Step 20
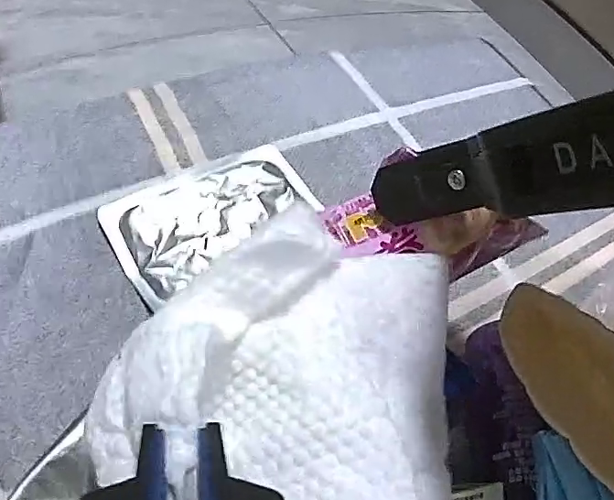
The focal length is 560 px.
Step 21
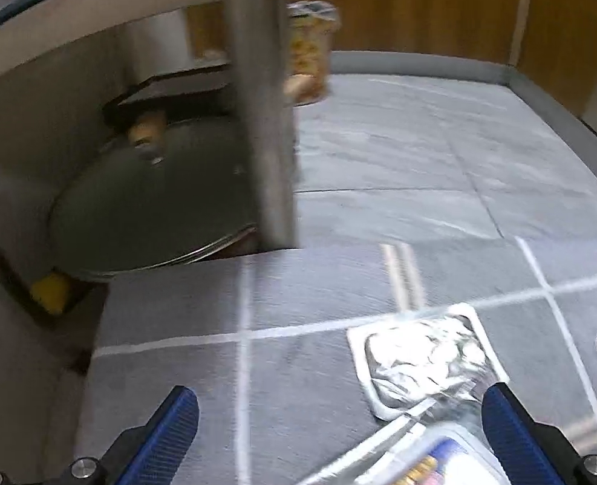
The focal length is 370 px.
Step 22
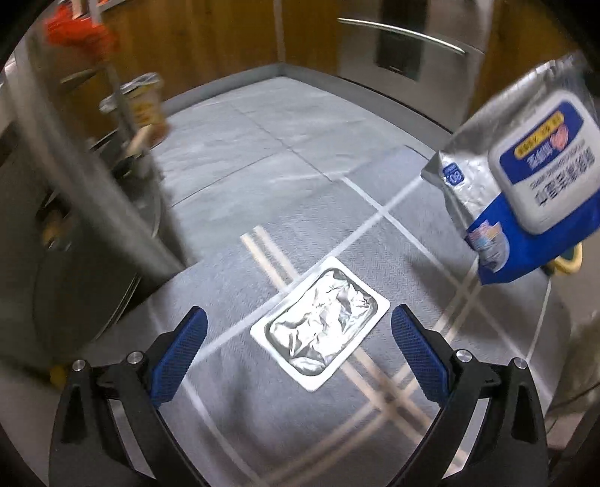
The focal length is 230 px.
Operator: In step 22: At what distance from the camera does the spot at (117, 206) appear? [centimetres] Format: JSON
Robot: {"estimate_cm": 13}
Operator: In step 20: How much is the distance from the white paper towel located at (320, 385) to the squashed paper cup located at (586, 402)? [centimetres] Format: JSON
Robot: {"estimate_cm": 10}
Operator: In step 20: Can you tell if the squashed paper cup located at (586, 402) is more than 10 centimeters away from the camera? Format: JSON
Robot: {"estimate": true}
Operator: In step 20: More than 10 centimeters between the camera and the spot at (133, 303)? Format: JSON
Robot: {"estimate": true}
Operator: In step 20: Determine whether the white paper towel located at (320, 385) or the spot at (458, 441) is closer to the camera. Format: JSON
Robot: {"estimate": "white paper towel located at (320, 385)"}
